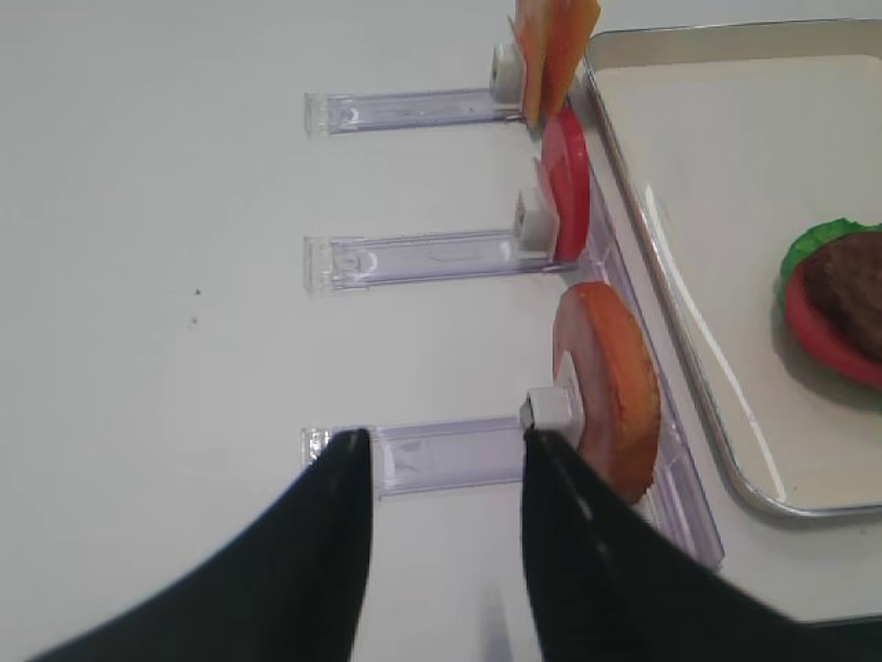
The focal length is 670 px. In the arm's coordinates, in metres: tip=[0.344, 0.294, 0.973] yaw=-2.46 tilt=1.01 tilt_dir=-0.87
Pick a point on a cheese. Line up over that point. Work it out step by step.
Cheese: pixel (553, 42)
Where the gripper would land: (463, 656)
Error right in the image ≈ 0.069 m
Error up in the image ≈ 0.337 m
Image right, in the arm's axes = (cos(yaw), sin(yaw)) = (cos(-2.46), sin(-2.46)) = (-0.777, -0.630)
Image up, in the arm's axes = (-sin(yaw), cos(yaw)) = (0.630, -0.777)
Move = error right × image right + error up × image up = 0.069 × (-0.777, -0.630) + 0.337 × (0.630, -0.777) = (0.159, -0.305) m
New position = tip + move = (0.344, 0.294) + (0.159, -0.305) = (0.503, -0.011) m
Distance to move = √(0.159² + (-0.305)²) = 0.344 m
Already lined up (within 0.02 m)? 0.344 ≥ 0.02, so no
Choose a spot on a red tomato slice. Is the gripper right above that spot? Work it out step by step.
Red tomato slice: pixel (564, 186)
Where the gripper would land: (463, 656)
Error right in the image ≈ 0.061 m
Error up in the image ≈ 0.212 m
Image right, in the arm's axes = (cos(yaw), sin(yaw)) = (cos(-2.46), sin(-2.46)) = (-0.777, -0.630)
Image up, in the arm's axes = (-sin(yaw), cos(yaw)) = (0.630, -0.777)
Move = error right × image right + error up × image up = 0.061 × (-0.777, -0.630) + 0.212 × (0.630, -0.777) = (0.086, -0.203) m
New position = tip + move = (0.344, 0.294) + (0.086, -0.203) = (0.430, 0.091) m
Distance to move = √(0.086² + (-0.203)²) = 0.220 m
Lined up (within 0.02 m)? 0.220 ≥ 0.02, so no
